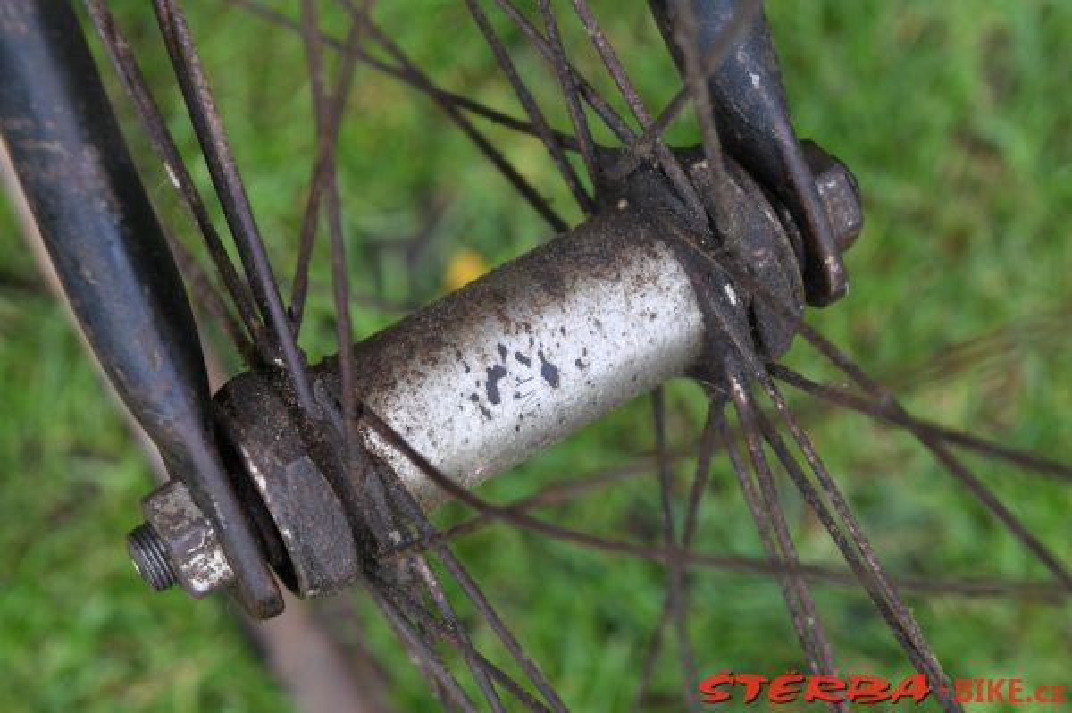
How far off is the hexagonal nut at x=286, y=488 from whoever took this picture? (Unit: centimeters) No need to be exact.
I'd estimate 26 centimeters.
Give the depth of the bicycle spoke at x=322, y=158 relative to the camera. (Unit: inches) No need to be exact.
The camera is 9 inches from the bicycle spoke at x=322, y=158.
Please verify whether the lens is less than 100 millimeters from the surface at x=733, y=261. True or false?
false
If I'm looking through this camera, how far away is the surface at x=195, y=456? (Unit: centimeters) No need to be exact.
That's 26 centimeters.
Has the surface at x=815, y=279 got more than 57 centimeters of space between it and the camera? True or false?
false
